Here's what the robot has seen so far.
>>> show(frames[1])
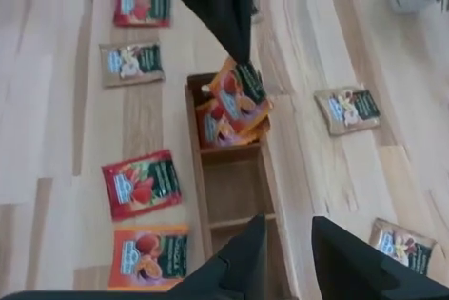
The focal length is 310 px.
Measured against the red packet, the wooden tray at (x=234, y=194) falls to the right in the image.
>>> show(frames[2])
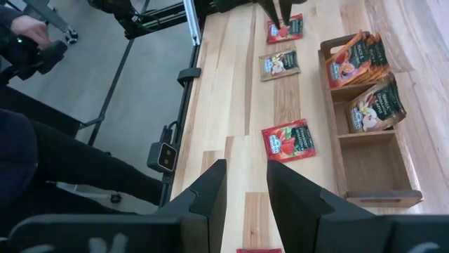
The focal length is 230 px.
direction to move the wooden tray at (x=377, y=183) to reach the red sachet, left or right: left
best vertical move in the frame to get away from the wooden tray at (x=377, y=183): up
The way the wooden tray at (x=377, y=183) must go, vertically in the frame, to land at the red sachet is up.
